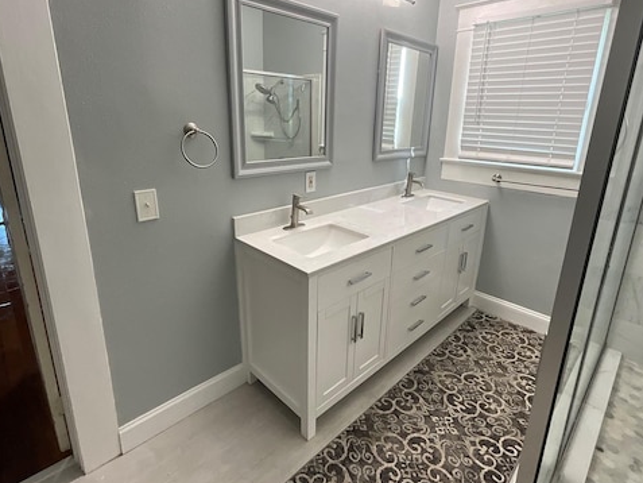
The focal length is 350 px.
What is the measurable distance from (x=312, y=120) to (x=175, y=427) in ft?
5.26

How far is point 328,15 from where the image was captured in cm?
163

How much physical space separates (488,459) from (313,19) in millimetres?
2117

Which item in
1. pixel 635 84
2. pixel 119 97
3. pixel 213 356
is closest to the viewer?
pixel 635 84

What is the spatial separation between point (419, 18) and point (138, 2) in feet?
5.70

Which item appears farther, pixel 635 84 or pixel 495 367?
pixel 495 367

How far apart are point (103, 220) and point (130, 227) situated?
9 centimetres

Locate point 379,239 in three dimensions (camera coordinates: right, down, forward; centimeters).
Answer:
(27, -2, 162)

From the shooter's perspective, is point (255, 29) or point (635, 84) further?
point (255, 29)

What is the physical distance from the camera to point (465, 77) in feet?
7.33

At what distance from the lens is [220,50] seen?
1.35m

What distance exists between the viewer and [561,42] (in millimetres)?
1834

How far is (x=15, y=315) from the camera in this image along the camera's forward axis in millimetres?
2469

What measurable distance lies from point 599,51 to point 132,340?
2683mm

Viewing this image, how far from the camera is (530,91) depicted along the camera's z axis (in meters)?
2.01

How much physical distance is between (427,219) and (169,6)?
1537mm

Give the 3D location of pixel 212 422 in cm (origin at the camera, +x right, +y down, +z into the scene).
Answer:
(-50, 82, 169)

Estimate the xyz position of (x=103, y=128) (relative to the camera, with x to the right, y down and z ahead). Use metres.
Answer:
(-0.75, -0.39, 1.17)

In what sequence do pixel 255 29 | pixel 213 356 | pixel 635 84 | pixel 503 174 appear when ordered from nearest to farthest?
pixel 635 84 → pixel 255 29 → pixel 213 356 → pixel 503 174

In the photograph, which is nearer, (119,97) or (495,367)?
(119,97)

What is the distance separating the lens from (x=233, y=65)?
137 centimetres

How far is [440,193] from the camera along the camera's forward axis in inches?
99.6

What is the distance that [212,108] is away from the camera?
4.57 feet
